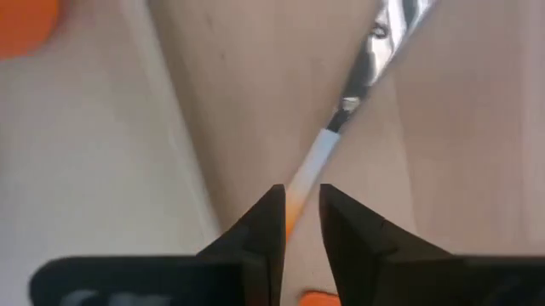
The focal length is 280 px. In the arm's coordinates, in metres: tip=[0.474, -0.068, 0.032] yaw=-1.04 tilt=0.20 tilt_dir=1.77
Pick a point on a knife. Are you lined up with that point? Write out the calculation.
Knife: at (402, 14)
Spot straight below the gripper: (304, 168)
Error right in the image ≈ 0.037 m
Error up in the image ≈ 0.070 m
Image right, in the arm's axes = (cos(yaw), sin(yaw)) = (cos(-1.04), sin(-1.04)) = (0.506, -0.862)
Image up, in the arm's axes = (-sin(yaw), cos(yaw)) = (0.862, 0.506)
Move = error right * image right + error up * image up = 0.037 * (0.506, -0.862) + 0.070 * (0.862, 0.506) = (0.079, 0.004) m
Target = tip + move = (0.474, -0.068) + (0.079, 0.004) = (0.553, -0.064) m
Length of the move = sqrt(0.079^2 + 0.004^2) = 0.079 m
Lined up (within 0.02 m)? 0.079 >= 0.02, so no
